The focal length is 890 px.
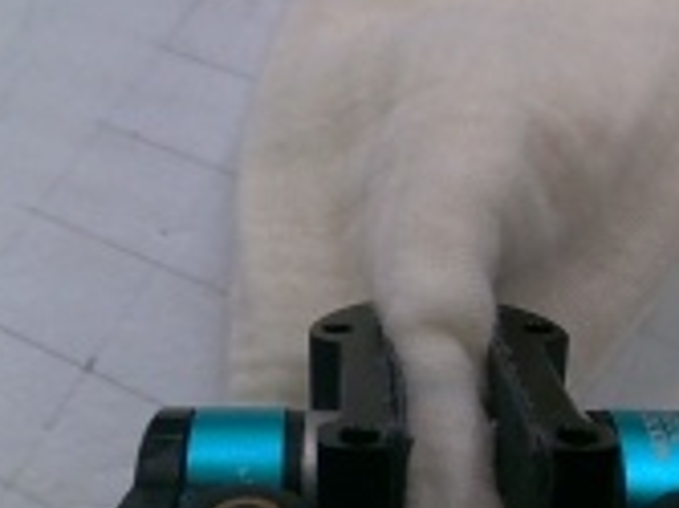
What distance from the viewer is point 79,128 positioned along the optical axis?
0.15 m

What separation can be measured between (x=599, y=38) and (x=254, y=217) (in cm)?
6.3

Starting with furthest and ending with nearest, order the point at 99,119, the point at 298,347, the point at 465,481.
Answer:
the point at 99,119 → the point at 298,347 → the point at 465,481

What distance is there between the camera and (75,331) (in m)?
0.13

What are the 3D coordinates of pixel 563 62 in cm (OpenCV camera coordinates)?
(3.4, -2.9, 13.8)

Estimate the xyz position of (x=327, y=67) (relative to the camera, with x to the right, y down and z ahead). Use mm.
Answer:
(-2, -30, 147)

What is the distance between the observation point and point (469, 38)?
14.5 centimetres

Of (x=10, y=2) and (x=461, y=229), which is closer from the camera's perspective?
(x=461, y=229)

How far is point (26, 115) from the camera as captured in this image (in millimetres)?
157

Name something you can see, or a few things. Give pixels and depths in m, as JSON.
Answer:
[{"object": "cream folded cloth", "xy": [522, 75], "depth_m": 0.134}]

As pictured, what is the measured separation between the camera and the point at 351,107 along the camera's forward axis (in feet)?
0.46

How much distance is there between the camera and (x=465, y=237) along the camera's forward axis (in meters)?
0.11

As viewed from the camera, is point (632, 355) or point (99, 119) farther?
point (99, 119)

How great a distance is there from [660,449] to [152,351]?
0.254ft

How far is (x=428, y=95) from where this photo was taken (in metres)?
0.13

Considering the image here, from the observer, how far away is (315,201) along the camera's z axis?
13.1 centimetres

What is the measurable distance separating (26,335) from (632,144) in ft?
0.31

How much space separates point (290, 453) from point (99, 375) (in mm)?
57
